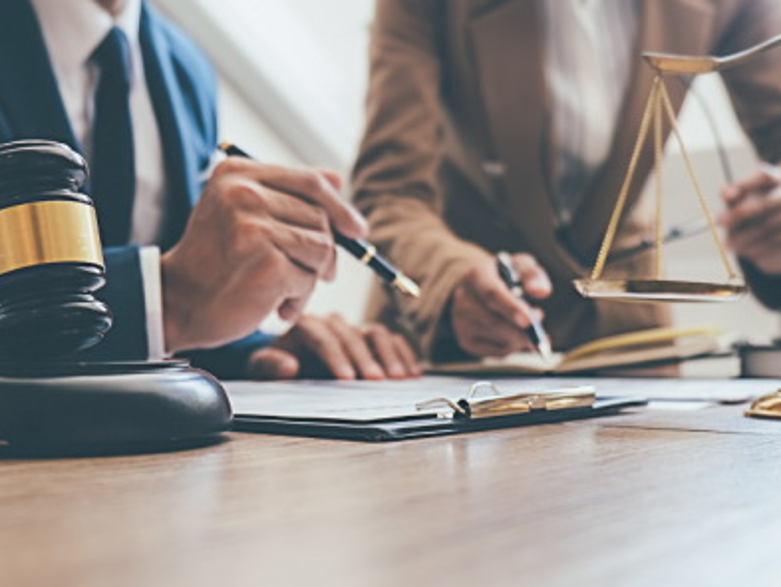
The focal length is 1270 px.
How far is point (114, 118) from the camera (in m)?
0.969
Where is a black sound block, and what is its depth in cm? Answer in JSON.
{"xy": [38, 408], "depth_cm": 46.0}
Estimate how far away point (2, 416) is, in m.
0.459
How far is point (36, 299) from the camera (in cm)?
47.4
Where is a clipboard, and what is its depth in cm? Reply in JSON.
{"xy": [452, 414], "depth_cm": 54.9}
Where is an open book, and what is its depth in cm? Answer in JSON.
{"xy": [607, 355], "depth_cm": 93.6}
